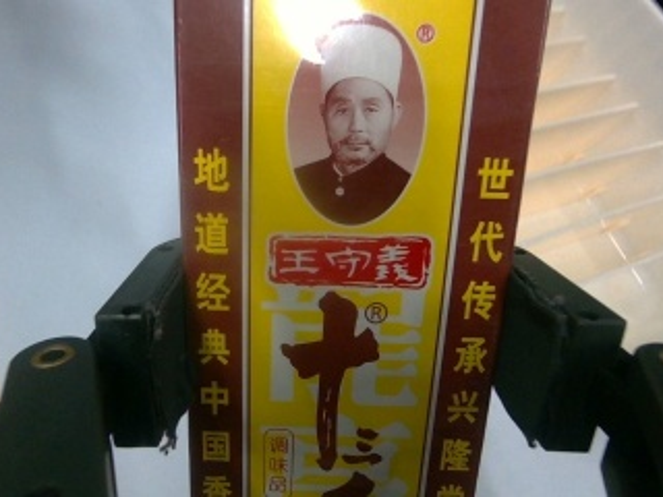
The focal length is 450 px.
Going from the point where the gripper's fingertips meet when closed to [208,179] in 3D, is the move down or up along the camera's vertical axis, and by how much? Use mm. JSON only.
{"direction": "up", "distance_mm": 17}

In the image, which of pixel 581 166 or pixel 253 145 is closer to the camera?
pixel 253 145

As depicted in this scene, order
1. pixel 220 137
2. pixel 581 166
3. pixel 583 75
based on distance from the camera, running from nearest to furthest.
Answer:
pixel 220 137, pixel 581 166, pixel 583 75

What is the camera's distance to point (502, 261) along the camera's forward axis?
0.073 meters

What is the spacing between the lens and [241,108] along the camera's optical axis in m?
0.065

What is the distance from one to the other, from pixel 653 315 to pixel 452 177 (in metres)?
0.258

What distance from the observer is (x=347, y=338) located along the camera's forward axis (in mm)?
74

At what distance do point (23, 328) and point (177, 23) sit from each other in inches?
7.31

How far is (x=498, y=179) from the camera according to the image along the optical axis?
0.069 m

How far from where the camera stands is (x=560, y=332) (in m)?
0.066

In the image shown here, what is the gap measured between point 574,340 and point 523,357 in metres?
0.010

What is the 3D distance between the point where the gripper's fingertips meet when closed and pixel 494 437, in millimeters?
171

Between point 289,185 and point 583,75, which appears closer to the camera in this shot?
point 289,185

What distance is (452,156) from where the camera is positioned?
0.222ft

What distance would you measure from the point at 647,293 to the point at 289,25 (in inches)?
11.03

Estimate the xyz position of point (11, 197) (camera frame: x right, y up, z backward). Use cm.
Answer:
(-16.0, 2.6, -21.0)

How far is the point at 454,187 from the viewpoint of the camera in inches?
2.72

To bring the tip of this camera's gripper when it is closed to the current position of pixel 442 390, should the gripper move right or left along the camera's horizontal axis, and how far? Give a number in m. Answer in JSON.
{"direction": "right", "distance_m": 0.020}

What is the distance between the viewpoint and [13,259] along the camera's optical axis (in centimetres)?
20.0

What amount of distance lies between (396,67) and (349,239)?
0.084 feet

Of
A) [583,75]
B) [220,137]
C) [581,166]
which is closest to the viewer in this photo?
[220,137]

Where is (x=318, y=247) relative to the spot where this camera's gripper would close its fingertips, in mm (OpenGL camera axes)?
(0, 7, 42)

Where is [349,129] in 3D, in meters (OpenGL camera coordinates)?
(0.002, 0.017, -0.066)

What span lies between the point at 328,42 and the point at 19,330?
19.9cm

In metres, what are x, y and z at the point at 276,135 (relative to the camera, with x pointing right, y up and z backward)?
(-0.008, 0.017, -0.066)

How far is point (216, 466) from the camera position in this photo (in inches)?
3.13

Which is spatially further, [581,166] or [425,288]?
[581,166]
